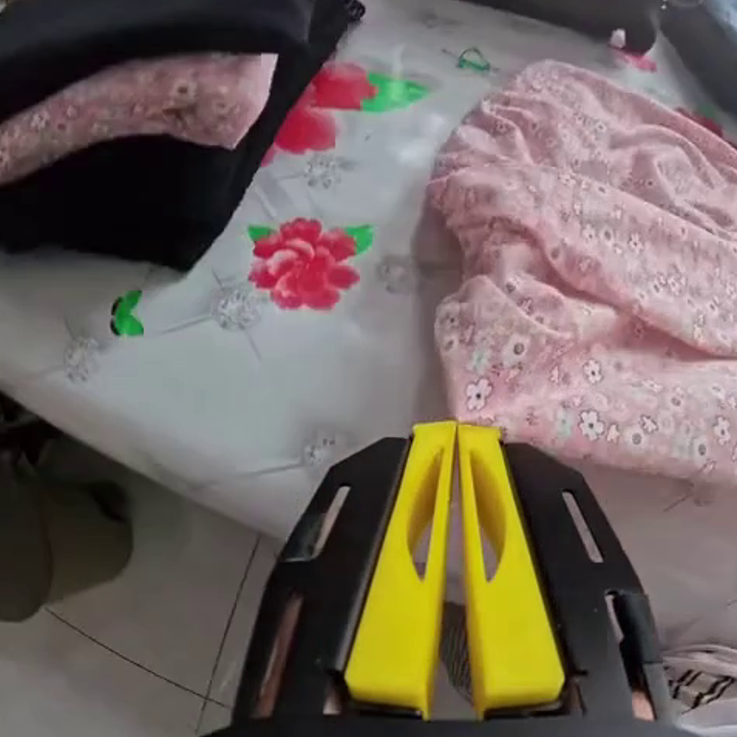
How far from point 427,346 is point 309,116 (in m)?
0.221

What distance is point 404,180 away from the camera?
31.7cm

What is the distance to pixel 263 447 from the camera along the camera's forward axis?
0.826ft

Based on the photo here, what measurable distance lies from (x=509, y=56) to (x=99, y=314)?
1.452ft

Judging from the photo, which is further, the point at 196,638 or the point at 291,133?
the point at 196,638

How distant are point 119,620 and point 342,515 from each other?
1138 millimetres

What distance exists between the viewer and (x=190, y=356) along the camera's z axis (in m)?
0.266

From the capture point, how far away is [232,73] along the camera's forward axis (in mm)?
175

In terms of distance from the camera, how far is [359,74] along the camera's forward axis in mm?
352

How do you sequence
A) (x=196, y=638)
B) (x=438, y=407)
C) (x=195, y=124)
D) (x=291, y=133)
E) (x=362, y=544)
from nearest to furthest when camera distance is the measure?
(x=362, y=544) < (x=195, y=124) < (x=438, y=407) < (x=291, y=133) < (x=196, y=638)

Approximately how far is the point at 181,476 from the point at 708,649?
1.289 feet

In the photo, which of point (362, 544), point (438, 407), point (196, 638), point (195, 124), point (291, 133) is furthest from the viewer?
point (196, 638)

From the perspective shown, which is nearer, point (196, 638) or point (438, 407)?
point (438, 407)

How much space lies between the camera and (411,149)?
0.327 m

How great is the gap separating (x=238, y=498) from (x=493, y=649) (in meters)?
0.221

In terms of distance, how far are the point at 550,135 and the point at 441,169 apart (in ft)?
0.333

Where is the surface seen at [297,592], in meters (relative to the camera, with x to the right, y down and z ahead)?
(-0.014, 0.040, 0.073)

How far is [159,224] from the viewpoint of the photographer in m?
0.263

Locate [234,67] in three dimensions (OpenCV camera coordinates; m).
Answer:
(-0.068, -0.138, 0.174)

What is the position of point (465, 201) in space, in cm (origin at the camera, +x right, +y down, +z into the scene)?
(6.2, -11.4, 27.9)

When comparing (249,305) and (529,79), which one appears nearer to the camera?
(249,305)

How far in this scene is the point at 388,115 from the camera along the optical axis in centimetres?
33.8

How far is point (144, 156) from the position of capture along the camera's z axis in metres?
0.235
